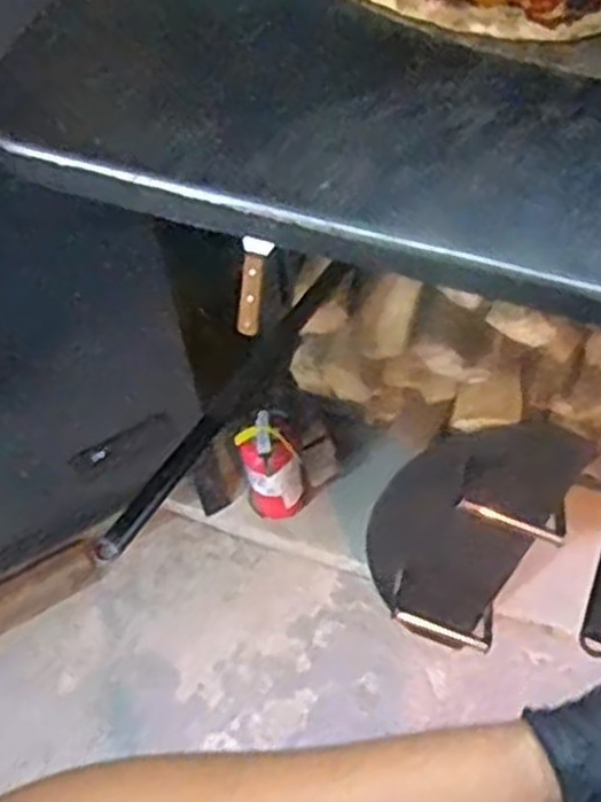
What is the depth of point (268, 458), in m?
1.471
